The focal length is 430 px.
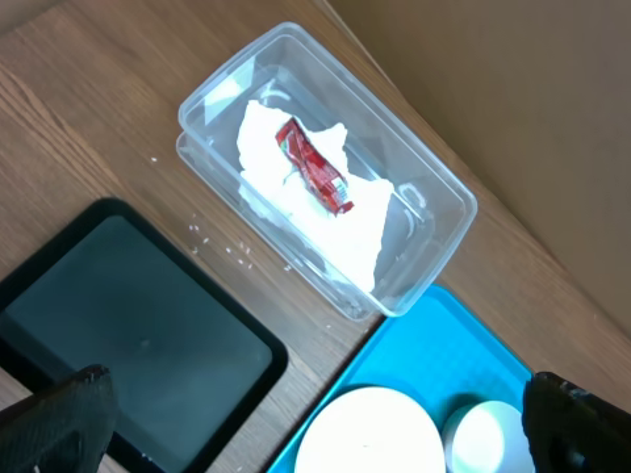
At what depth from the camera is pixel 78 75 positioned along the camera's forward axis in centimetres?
50.4

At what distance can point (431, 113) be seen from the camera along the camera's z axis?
2.059ft

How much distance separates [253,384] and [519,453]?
0.371 m

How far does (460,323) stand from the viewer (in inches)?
22.98

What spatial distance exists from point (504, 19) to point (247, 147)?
326 millimetres

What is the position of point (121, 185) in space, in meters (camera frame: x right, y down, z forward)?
(-0.223, -0.058, 0.493)

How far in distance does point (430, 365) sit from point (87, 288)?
0.423 meters

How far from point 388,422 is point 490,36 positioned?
470 millimetres

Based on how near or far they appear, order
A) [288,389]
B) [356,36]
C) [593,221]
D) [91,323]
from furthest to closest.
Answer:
[356,36], [593,221], [288,389], [91,323]

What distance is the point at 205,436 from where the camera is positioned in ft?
1.515

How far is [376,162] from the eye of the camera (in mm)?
576

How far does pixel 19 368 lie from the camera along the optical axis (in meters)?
0.424

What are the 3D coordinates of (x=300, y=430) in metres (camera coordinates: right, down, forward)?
(-0.017, 0.223, 0.488)

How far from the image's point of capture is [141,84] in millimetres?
524

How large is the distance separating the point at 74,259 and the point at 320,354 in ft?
0.972

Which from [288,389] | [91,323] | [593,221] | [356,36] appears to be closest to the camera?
[91,323]

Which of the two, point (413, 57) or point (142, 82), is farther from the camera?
point (413, 57)

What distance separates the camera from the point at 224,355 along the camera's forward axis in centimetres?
48.5

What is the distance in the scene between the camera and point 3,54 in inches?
19.08

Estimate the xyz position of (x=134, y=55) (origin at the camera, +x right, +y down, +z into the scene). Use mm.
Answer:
(-224, -224, 529)

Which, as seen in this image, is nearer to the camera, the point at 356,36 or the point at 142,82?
the point at 142,82

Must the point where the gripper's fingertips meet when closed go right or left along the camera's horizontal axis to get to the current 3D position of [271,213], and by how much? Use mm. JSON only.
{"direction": "left", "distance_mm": 52}

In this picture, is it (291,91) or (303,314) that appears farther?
(291,91)

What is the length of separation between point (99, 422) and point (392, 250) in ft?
1.666

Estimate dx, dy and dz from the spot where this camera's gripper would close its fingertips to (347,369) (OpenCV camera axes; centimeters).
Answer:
(3.8, 12.7, 41.9)

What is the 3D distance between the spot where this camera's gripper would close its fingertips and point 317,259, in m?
0.420

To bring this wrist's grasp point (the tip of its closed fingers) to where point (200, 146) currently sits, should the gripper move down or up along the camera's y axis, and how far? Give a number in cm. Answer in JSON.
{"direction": "up", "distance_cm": 13.1}
